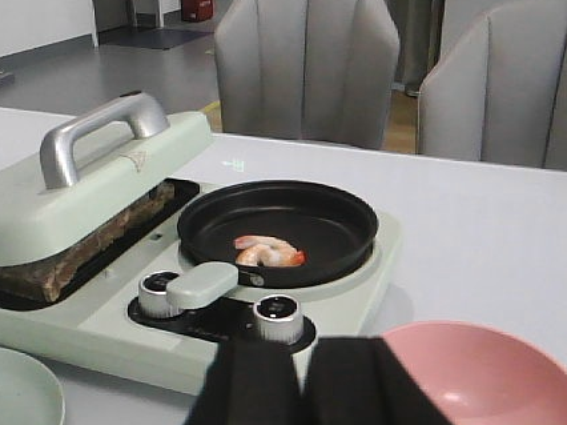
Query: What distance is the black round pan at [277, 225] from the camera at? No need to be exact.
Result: The depth of the black round pan at [277, 225] is 58cm.
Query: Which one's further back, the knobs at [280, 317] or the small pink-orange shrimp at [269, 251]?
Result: In terms of distance to the camera, between the knobs at [280, 317] and the small pink-orange shrimp at [269, 251] the larger belongs to the small pink-orange shrimp.
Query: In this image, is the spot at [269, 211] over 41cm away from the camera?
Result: Yes.
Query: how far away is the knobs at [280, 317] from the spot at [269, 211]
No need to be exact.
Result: The estimated distance from the knobs at [280, 317] to the spot at [269, 211] is 20cm.
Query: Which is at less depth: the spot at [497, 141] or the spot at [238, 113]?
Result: In the depth comparison of the spot at [497, 141] and the spot at [238, 113], the closer one is the spot at [497, 141].
